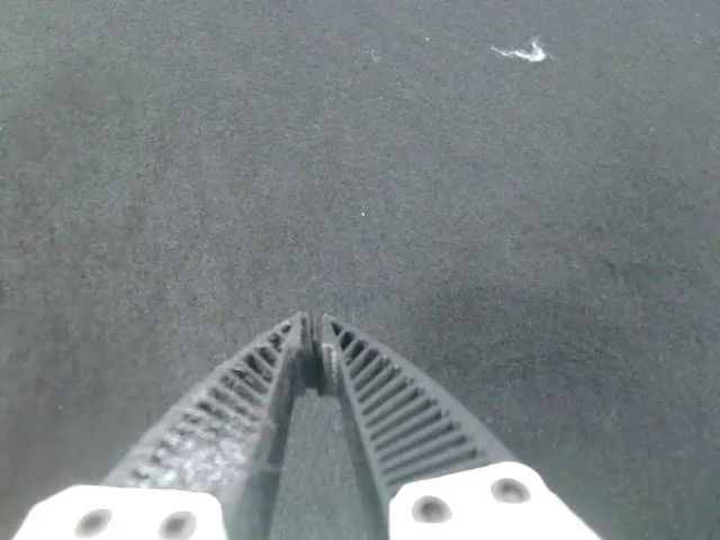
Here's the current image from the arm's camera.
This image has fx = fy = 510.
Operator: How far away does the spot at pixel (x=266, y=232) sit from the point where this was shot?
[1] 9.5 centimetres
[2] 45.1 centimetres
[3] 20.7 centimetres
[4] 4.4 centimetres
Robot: 3
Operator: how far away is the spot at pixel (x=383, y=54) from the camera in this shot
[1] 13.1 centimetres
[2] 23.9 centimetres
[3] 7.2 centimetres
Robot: 2
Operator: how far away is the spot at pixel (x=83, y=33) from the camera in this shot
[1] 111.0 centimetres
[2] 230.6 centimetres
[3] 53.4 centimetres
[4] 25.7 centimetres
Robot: 4
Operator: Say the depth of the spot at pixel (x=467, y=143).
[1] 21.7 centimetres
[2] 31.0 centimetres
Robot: 1
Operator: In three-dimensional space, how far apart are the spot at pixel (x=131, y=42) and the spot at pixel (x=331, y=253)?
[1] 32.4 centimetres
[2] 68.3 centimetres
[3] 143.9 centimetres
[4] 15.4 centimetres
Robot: 4
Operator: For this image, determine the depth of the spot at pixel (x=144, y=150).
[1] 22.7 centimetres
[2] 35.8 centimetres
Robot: 1
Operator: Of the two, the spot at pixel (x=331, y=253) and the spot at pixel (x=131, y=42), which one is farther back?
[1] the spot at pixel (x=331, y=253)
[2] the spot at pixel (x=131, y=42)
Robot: 2
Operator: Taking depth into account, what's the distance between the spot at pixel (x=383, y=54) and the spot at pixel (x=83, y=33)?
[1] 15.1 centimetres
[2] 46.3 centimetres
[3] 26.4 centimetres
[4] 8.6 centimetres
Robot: 1
